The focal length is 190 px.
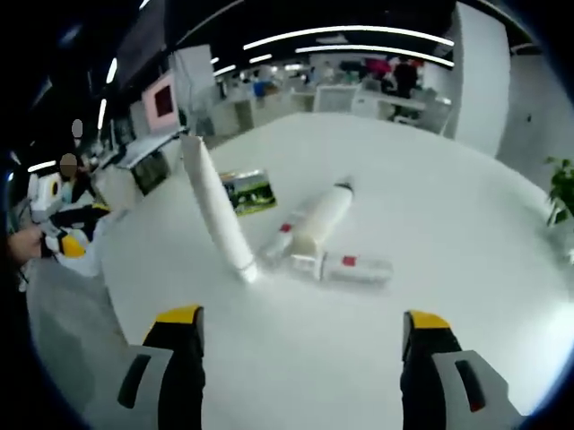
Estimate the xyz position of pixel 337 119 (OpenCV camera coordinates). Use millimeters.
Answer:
(193, -505, 810)

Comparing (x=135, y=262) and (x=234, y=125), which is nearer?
(x=135, y=262)

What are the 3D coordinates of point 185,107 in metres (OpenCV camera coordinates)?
(-2.360, -2.432, 2.920)

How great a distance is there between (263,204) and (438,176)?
0.442 m

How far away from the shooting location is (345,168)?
1.406ft

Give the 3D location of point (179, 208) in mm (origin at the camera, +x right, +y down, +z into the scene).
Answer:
(-277, -36, 385)

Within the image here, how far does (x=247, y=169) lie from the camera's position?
47.5 cm

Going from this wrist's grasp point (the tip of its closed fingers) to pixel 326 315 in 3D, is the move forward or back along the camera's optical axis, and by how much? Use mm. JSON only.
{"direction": "forward", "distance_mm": 67}

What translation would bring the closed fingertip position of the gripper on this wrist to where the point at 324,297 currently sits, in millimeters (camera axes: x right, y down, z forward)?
(20, 32, 83)

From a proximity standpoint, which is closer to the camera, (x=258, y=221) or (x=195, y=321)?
(x=195, y=321)

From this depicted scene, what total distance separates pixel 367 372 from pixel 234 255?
0.623 feet

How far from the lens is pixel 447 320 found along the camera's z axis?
15.7cm

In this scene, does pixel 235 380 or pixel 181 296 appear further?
pixel 181 296

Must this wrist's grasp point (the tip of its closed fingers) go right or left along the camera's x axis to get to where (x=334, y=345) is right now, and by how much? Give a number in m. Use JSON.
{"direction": "right", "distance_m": 0.028}

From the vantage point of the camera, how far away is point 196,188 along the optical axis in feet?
0.490

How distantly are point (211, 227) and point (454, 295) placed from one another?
31.0 centimetres

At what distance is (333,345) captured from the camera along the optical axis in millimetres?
168

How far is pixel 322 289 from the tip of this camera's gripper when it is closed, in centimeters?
9.7

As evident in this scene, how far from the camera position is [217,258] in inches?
10.57

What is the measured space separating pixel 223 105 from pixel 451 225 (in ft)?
12.568

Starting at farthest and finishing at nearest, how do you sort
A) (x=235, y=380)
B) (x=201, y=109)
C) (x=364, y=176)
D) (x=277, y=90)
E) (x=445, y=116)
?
(x=201, y=109) → (x=277, y=90) → (x=445, y=116) → (x=364, y=176) → (x=235, y=380)

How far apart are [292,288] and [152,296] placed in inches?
8.83

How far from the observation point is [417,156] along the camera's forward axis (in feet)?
1.556

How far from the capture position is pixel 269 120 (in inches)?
100.50

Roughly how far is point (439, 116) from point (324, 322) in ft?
6.926

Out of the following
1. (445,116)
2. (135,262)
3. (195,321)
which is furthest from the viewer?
(445,116)

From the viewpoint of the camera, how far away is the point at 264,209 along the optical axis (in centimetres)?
34.2
